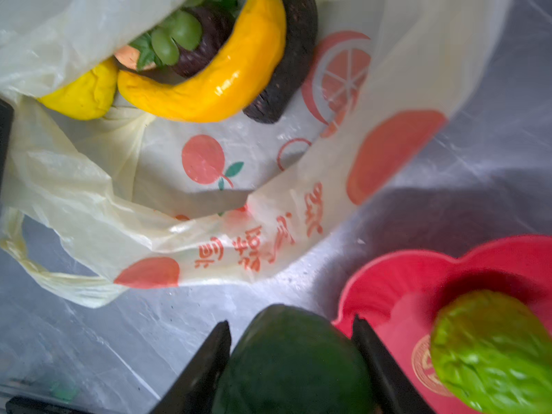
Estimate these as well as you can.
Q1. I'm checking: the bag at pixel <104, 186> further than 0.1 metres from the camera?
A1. yep

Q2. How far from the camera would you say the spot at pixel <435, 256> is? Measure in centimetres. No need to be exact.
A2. Approximately 14 centimetres.

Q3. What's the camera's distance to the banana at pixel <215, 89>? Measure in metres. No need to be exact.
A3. Looks like 0.14 metres.

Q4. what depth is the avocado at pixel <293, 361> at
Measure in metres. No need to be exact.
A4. About 0.07 metres.

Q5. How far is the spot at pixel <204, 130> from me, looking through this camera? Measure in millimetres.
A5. Maybe 221 millimetres.

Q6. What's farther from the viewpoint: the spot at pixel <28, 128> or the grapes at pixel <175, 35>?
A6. The spot at pixel <28, 128> is further away.

